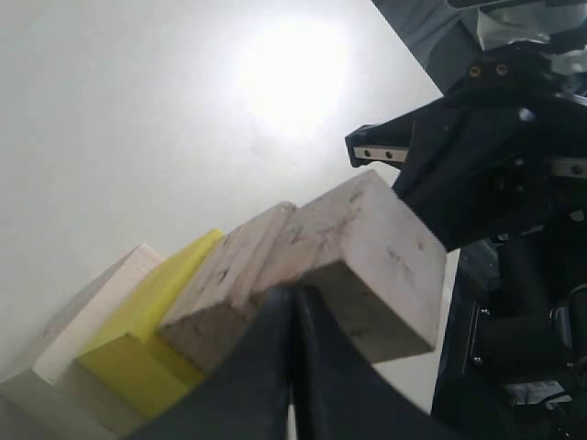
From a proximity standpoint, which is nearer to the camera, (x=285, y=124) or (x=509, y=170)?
(x=509, y=170)

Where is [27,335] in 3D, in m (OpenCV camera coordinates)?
(-0.149, 0.077, 0.257)

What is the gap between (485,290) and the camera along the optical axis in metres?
1.558

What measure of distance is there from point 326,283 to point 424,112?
0.478ft

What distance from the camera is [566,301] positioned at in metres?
0.489

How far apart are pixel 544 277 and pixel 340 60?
108.0 centimetres

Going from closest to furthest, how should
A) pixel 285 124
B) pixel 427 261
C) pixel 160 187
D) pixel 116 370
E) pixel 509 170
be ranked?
pixel 427 261
pixel 116 370
pixel 509 170
pixel 160 187
pixel 285 124

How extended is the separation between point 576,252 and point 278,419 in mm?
1540

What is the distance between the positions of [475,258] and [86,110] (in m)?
1.643

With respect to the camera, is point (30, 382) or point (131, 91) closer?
point (30, 382)

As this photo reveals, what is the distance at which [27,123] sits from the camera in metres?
0.302

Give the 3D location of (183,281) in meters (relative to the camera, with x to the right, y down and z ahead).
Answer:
(-0.044, 0.033, 0.183)

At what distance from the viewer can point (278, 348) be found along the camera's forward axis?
0.085 metres

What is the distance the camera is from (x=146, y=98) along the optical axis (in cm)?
37.2

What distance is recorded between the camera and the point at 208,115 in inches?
16.15

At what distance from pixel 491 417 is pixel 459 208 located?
1.323 ft

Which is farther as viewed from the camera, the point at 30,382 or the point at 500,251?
the point at 500,251

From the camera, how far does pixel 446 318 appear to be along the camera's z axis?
54.3 cm

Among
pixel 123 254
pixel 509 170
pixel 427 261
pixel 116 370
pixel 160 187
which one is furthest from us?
pixel 160 187

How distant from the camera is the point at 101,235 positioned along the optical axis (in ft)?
1.002

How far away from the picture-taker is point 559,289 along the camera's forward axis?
129.6 centimetres

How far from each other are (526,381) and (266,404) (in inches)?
20.56

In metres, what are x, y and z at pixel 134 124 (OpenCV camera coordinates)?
(-0.124, -0.059, 0.356)
